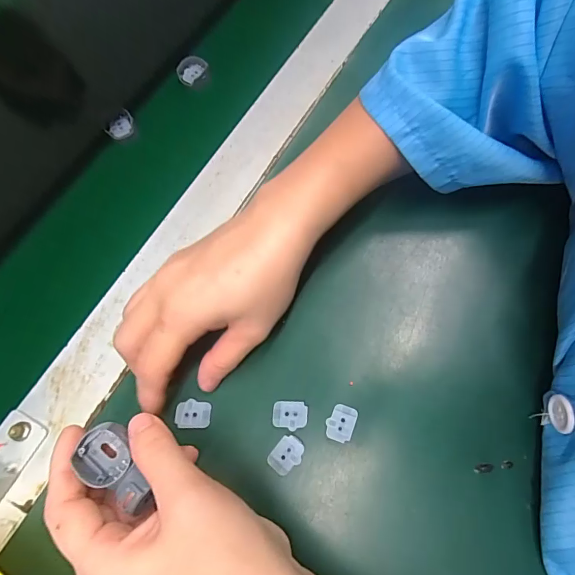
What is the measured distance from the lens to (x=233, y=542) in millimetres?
168

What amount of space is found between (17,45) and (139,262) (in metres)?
0.946

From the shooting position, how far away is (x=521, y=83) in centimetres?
21.2

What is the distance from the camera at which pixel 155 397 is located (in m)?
0.231

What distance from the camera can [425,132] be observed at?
0.231 m

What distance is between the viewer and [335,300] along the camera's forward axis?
271 mm

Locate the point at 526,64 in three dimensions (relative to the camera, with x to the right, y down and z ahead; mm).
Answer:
(135, -125, 204)

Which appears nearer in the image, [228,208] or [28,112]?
[228,208]

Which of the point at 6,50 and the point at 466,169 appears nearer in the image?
the point at 466,169

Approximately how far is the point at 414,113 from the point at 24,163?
1238 millimetres

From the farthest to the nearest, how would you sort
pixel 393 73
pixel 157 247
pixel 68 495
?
pixel 157 247 → pixel 393 73 → pixel 68 495

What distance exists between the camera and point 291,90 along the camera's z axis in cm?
34.7

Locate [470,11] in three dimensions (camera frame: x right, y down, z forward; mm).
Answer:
(114, -170, 228)

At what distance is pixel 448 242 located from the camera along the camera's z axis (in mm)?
273

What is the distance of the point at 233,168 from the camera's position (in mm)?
322

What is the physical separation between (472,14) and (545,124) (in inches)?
3.23

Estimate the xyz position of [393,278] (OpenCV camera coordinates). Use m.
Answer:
(0.078, -0.006, 0.271)

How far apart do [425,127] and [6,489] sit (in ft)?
1.094

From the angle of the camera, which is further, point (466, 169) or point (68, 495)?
point (466, 169)

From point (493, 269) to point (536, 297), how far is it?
0.114ft

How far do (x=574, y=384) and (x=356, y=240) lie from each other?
163 millimetres

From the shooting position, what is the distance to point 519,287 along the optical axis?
0.827ft

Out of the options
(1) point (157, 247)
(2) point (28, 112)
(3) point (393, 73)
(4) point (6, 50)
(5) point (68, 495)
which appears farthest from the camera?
(2) point (28, 112)
